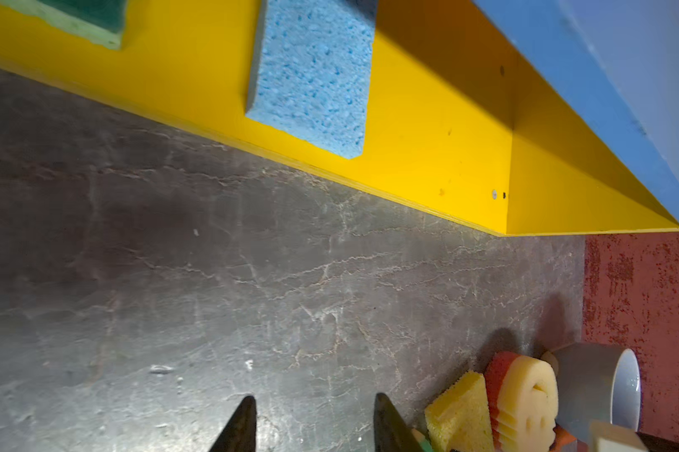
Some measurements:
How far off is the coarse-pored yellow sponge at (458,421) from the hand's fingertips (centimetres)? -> 23.3
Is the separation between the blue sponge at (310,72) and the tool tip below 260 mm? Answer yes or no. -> yes
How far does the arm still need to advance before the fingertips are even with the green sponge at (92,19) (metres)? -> 0.076
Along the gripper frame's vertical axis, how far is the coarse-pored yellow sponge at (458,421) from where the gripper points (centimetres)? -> down 16.1
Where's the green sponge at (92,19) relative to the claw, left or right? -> left
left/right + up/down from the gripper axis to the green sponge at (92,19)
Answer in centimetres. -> left 8.5, up 11.3
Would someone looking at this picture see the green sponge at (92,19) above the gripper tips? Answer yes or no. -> yes
